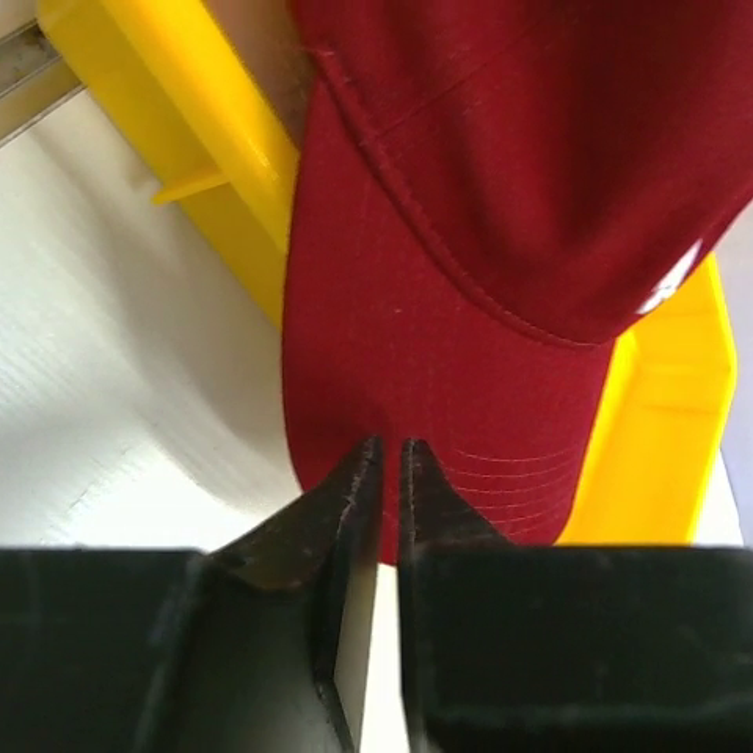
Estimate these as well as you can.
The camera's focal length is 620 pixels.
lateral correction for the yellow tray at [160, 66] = Left.
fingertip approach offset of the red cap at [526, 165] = 0.054 meters.
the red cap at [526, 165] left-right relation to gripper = Right.
